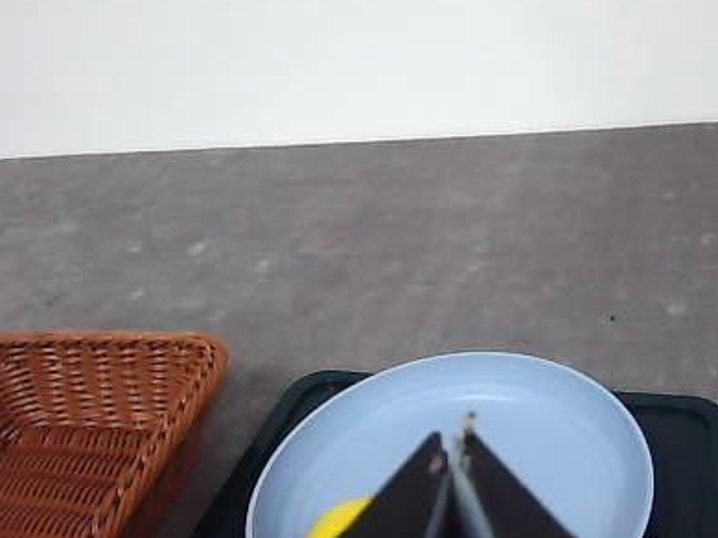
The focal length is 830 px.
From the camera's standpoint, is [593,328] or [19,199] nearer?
[593,328]

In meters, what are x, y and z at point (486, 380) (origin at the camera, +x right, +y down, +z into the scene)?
(0.073, 0.064, 0.469)

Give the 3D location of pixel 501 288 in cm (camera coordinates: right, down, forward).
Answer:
(10.0, 1.4, 57.8)

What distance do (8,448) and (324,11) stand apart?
1.540ft

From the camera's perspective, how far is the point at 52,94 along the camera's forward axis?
0.962 meters

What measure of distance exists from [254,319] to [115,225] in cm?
25.3

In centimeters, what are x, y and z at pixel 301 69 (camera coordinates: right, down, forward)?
(-5.6, -19.6, 83.4)

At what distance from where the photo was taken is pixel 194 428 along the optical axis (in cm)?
47.0

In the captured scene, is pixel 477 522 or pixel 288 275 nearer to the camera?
pixel 477 522

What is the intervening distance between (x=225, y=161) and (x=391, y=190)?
22.0 cm

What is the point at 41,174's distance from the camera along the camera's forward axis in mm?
969

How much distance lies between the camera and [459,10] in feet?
2.440

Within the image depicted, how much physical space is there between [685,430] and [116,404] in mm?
339

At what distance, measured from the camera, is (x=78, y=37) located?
0.909 meters

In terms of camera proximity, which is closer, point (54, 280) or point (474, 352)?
point (474, 352)

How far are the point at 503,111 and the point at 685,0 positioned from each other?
0.613 feet

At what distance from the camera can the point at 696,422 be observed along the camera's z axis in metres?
0.425

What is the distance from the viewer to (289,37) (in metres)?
0.819

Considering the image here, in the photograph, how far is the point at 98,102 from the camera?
3.106 feet

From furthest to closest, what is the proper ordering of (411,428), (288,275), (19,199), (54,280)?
1. (19,199)
2. (54,280)
3. (288,275)
4. (411,428)

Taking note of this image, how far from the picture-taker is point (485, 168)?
737 millimetres

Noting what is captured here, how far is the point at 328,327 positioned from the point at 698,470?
276 millimetres

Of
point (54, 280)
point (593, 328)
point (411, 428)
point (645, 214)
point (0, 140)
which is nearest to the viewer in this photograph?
point (411, 428)
